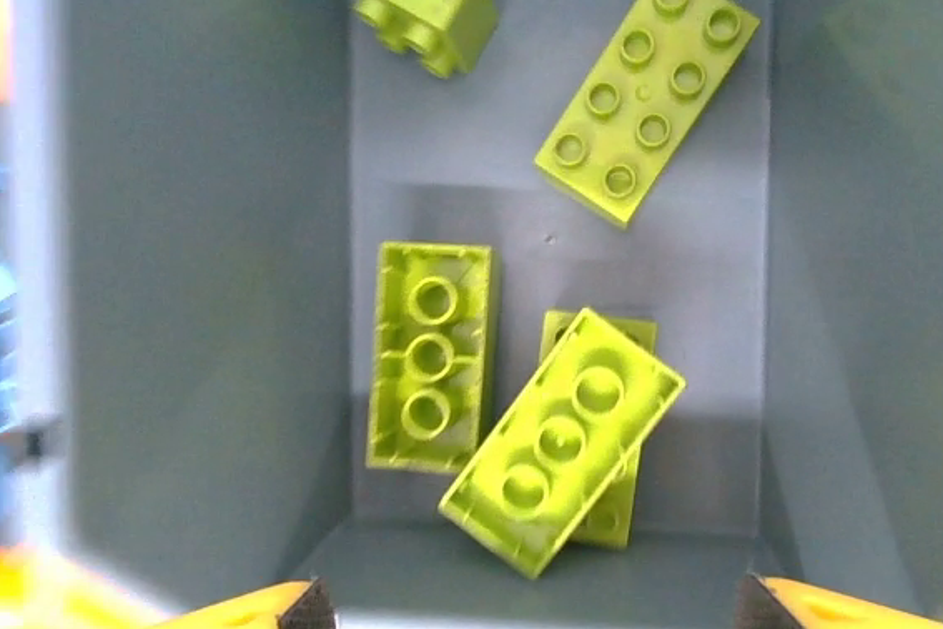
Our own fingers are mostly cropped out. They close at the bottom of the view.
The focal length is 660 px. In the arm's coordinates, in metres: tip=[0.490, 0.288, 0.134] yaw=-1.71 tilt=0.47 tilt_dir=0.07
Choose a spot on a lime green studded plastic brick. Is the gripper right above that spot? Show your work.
Lime green studded plastic brick: pixel (682, 37)
Spot straight below the gripper: (561, 505)
Offset right in the image: about 0.034 m
Offset up in the image: about 0.124 m
Image right, in the arm's axes = (cos(yaw), sin(yaw)) = (cos(-1.71), sin(-1.71)) = (-0.139, -0.990)
Image up, in the arm's axes = (-sin(yaw), cos(yaw)) = (0.990, -0.139)
Move = offset right * image right + offset up * image up = 0.034 * (-0.139, -0.990) + 0.124 * (0.990, -0.139) = (0.118, -0.051) m
Goal = tip + move = (0.490, 0.288) + (0.118, -0.051) = (0.608, 0.237) m
Distance to move = sqrt(0.118^2 + (-0.051)^2) = 0.129 m
Lined up (within 0.02 m)? 0.129 >= 0.02, so no
